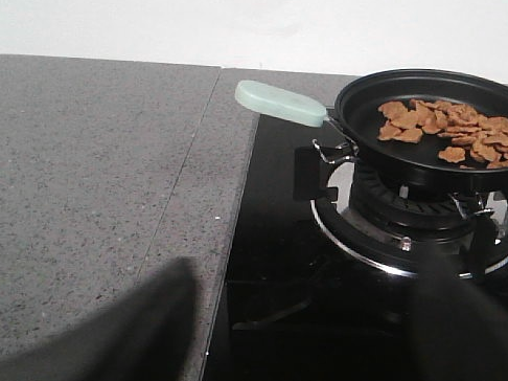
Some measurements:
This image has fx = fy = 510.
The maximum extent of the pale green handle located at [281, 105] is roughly 6.4 centimetres.
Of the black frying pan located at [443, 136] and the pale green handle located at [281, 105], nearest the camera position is the pale green handle.
